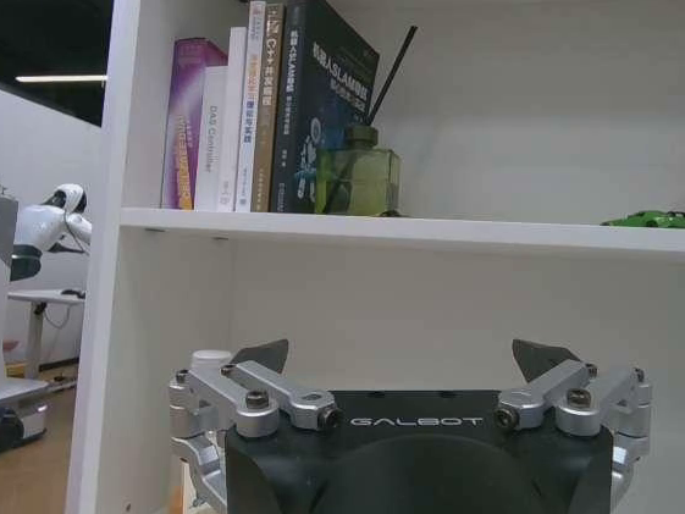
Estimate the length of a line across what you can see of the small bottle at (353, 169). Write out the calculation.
Actual span ≈ 9.3 cm
Endpoints: (318, 168), (398, 172)
Span in pixels = √((398 − 318)² + (172 − 168)²) = 80 px
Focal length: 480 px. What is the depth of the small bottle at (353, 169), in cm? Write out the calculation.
Depth = focal length × actual span ÷ span in pixels = 480 × 9.3 ÷ 80 = 55.8 cm
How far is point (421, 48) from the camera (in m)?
0.661
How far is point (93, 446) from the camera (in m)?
0.460
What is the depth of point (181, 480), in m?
0.443
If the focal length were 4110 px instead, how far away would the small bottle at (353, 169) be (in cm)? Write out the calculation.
Depth = focal length × actual span ÷ span in pixels = 4110 × 9.3 ÷ 80 = 477.8 cm
